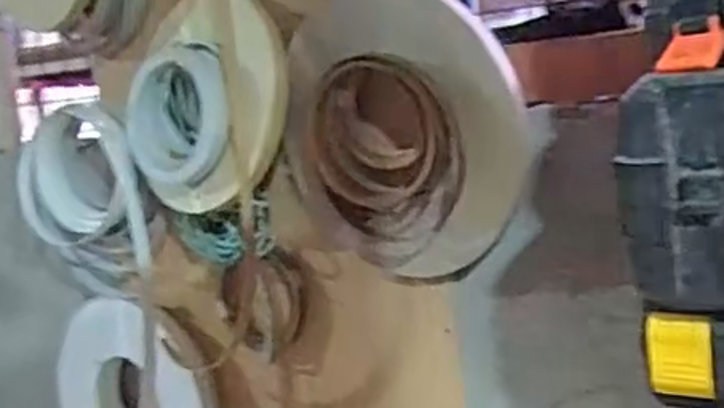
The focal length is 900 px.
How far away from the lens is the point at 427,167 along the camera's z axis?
1032 mm

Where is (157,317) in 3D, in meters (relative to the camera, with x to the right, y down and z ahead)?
(-0.293, 0.163, 1.285)

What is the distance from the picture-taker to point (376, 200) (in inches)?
42.51

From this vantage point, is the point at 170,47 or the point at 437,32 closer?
the point at 437,32

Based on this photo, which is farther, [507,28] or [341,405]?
[341,405]

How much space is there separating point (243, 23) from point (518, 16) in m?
0.336

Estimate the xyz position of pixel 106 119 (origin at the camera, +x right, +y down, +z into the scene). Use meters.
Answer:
(-0.362, -0.120, 1.262)

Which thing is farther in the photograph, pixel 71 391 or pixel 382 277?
pixel 71 391

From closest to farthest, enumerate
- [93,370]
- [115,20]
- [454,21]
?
1. [454,21]
2. [115,20]
3. [93,370]

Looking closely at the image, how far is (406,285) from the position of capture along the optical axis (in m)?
1.130

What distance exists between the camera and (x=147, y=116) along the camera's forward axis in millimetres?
1227

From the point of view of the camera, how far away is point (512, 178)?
1.009m

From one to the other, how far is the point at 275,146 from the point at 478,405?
41.0 centimetres

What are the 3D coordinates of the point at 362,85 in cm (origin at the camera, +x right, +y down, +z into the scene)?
(0.0, -13.7, 104.6)

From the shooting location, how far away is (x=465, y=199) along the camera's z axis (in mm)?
1024

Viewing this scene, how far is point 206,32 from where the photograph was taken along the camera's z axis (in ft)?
3.970

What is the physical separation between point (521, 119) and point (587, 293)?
0.225m

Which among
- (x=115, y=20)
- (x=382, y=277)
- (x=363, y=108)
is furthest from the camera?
(x=115, y=20)

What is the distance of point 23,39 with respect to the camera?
159.1 centimetres

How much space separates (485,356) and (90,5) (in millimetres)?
735

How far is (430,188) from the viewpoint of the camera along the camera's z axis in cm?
103.7

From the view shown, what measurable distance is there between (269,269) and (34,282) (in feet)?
2.022

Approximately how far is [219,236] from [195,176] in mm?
102
